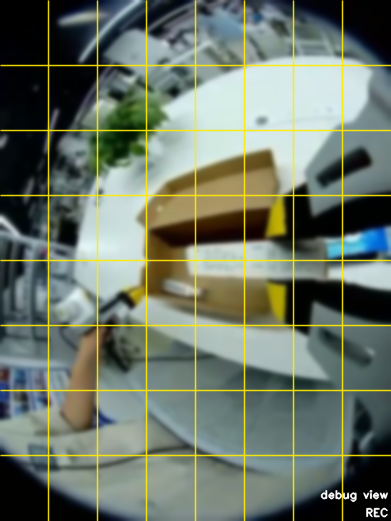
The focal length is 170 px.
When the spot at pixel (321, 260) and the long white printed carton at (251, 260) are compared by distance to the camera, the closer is the spot at pixel (321, 260).
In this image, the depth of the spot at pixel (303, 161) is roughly 25.9 centimetres.
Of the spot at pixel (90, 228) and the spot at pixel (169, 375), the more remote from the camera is the spot at pixel (90, 228).
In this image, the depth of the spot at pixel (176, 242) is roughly 44.4 centimetres.
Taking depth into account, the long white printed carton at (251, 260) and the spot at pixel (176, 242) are 33.9 centimetres apart.
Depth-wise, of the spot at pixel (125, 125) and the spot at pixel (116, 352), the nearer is the spot at pixel (125, 125).
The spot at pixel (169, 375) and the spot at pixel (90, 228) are 116.8 centimetres apart.
